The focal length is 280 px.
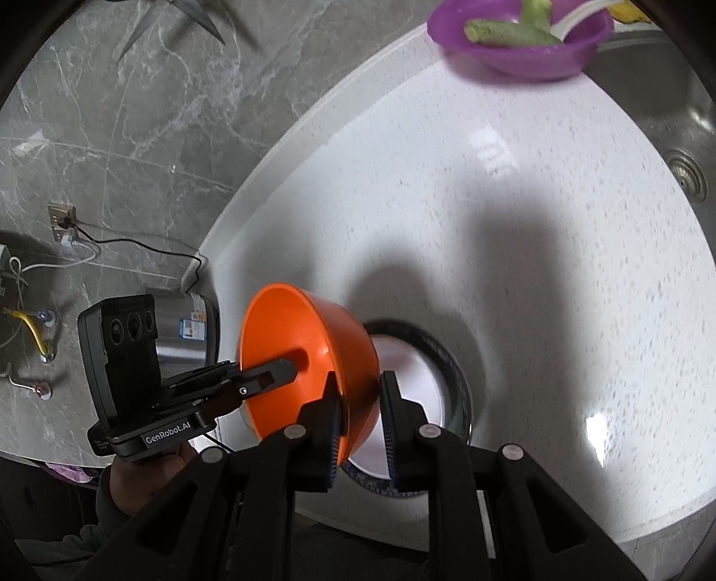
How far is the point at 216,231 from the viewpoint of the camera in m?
0.576

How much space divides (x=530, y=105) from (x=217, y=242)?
2.266 ft

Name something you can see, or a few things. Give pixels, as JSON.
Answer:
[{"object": "dark-rimmed white bowl", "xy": [410, 380]}]

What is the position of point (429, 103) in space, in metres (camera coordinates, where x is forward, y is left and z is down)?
(0.266, -0.088, -0.255)

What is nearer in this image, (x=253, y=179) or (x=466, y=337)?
(x=466, y=337)

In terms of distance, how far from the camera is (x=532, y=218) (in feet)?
0.600

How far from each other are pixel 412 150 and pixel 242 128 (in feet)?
0.934

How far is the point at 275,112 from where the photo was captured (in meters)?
0.334

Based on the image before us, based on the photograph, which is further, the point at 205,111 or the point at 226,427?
the point at 226,427

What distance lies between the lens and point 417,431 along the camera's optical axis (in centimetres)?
7.8

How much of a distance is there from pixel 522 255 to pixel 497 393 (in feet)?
0.367

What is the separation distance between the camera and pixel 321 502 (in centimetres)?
29.7

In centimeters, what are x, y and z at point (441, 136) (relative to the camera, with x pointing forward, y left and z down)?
(25.1, -9.1, -19.0)

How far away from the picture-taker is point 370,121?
13.08 inches

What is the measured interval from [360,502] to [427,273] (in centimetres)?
26.5

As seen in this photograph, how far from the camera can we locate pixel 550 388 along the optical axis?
0.524ft

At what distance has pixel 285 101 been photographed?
317 mm

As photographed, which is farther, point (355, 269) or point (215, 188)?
point (215, 188)
